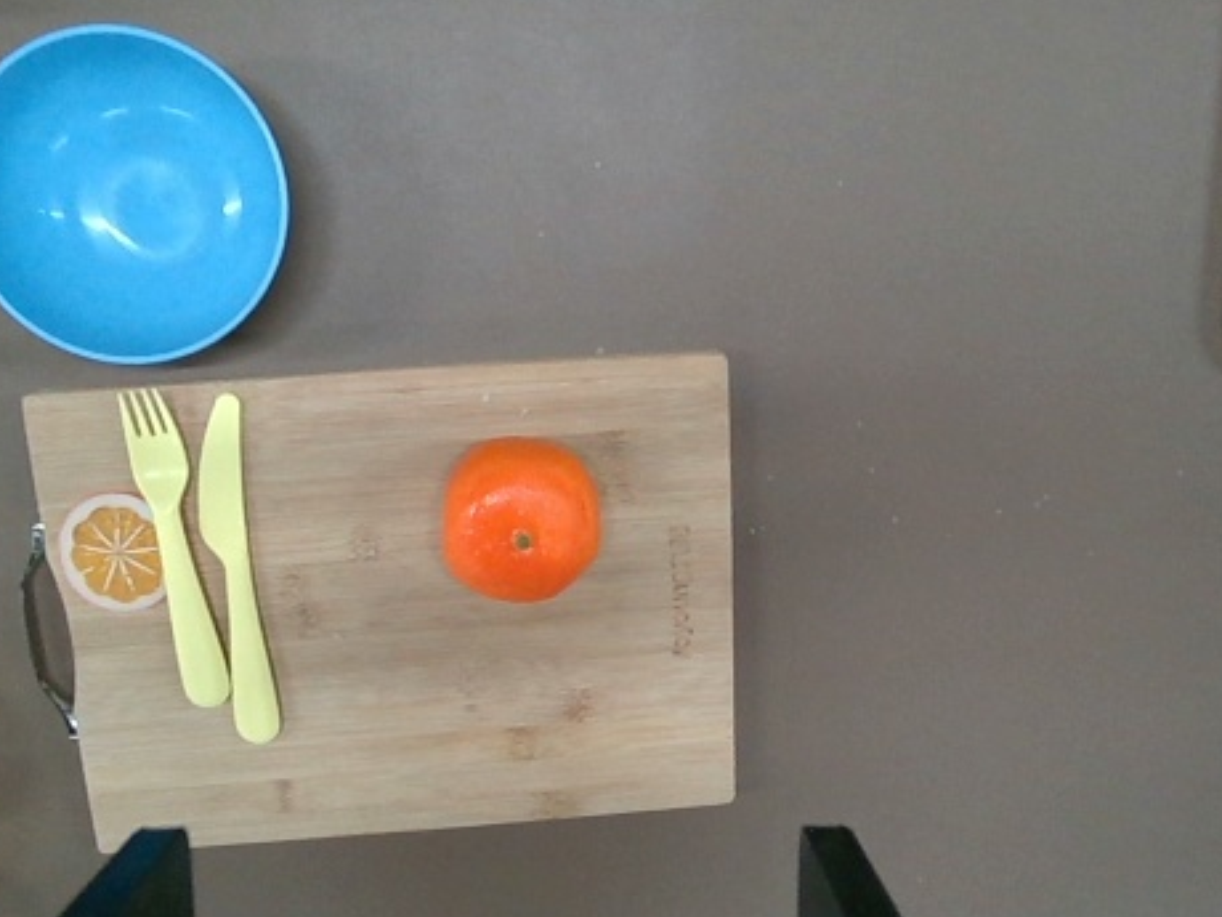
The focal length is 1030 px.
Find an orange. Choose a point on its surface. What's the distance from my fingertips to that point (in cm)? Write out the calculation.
Where the fingertips would meet: pixel (499, 850), depth ≈ 16.4 cm
Orange: pixel (522, 503), depth ≈ 43.9 cm
Ahead = object depth - fingertip depth = 43.9 - 16.4 = 27.5 cm
Right of the fingertips ≈ -0.7 cm
Down from the fingertips ≈ -4.4 cm
Total distance = √(ahead² + right² + down²) = √(27.5² + (-0.7)² + (-4.4)²) = 27.9 cm
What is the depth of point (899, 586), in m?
0.53
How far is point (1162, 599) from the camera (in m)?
0.55
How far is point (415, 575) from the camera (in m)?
0.50
